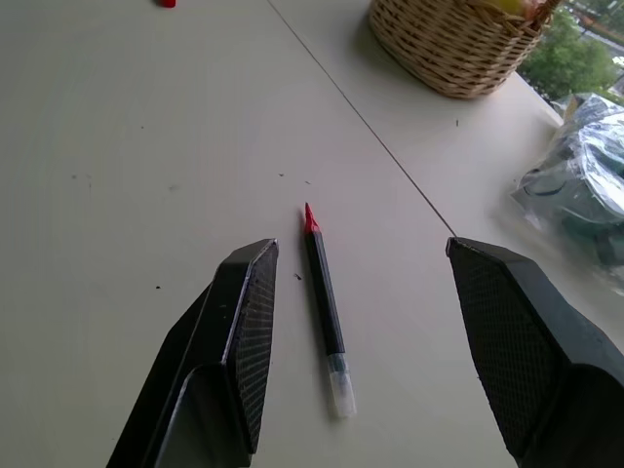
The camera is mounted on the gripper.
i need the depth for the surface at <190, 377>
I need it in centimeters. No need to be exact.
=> It's roughly 6 cm from the lens.
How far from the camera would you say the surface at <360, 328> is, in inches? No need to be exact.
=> The depth is 10 in.
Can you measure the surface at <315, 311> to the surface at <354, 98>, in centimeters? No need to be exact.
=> About 26 cm, straight-line.
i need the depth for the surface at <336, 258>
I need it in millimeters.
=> Depth: 272 mm.
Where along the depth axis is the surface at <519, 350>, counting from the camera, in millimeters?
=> 68 mm or so.
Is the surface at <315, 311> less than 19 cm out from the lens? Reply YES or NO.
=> NO.
